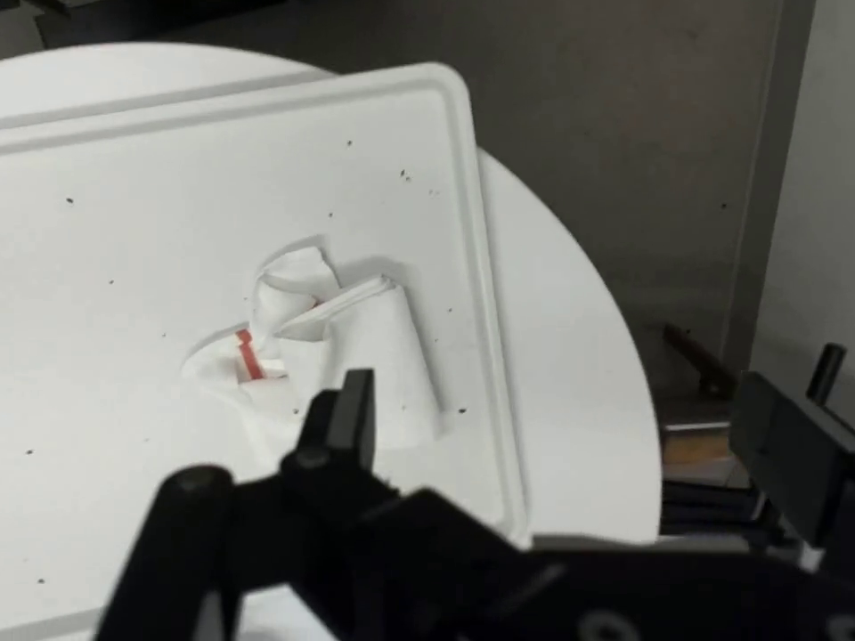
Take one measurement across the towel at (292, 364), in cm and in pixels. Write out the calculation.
Physical size ≈ 19.0 cm
Edges: (206, 388), (416, 332)
Apparent size = √((416 - 206)² + (388 - 332)²) = 217 px
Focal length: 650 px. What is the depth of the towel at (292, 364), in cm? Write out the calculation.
Distance = focal length · physical size / apparent size = 650 · 19.0 / 217 = 56.9 cm
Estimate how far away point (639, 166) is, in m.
1.352
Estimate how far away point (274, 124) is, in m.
0.529
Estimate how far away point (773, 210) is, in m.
1.300
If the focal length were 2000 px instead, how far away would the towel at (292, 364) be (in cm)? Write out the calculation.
Distance = focal length · physical size / apparent size = 2000 · 19.0 / 217 = 175.1 cm
